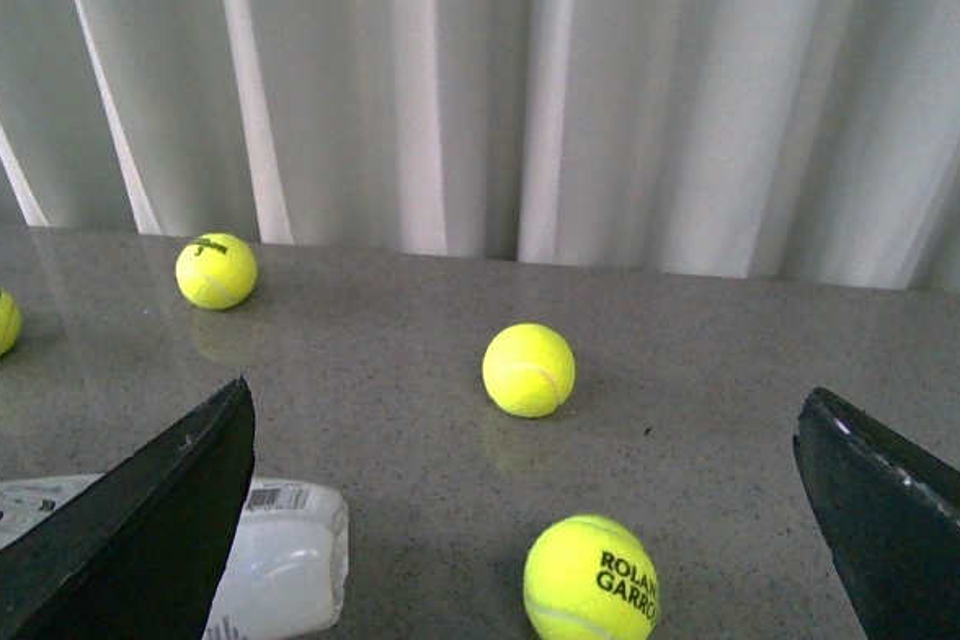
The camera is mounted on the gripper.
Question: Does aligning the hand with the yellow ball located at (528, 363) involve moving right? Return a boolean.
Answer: True

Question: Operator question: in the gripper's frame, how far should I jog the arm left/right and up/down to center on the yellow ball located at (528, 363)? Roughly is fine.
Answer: Right 4 cm, down 22 cm.

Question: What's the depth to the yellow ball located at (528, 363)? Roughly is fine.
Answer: Approx. 45 cm.

